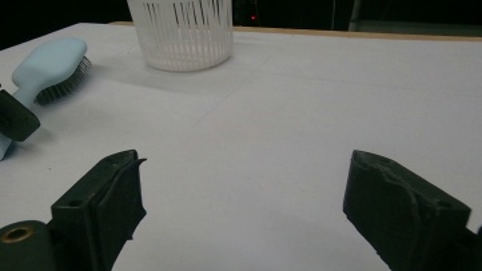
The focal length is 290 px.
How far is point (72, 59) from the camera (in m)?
0.34
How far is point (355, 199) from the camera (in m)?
0.09
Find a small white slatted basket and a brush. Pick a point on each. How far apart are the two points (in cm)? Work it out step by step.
Small white slatted basket: at (183, 27), depth ≈ 32.8 cm
Brush: at (48, 76), depth ≈ 31.3 cm
Difference across the image ≈ 15.7 cm
Depth difference = 32.8 - 31.3 = 1.5 cm
Distance = √(difference across the image² + depth difference²) = √(15.7² + 1.5²) = 15.8 cm
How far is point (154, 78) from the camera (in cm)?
36.3
